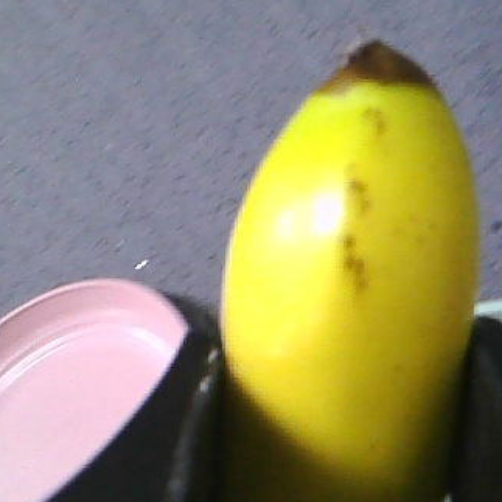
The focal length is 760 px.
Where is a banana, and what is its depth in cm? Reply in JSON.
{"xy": [353, 271], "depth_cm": 8.8}
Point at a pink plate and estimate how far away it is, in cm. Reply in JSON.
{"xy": [24, 407], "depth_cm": 42.4}
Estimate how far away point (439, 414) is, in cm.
9.4
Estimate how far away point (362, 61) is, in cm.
10.2
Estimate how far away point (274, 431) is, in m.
0.082
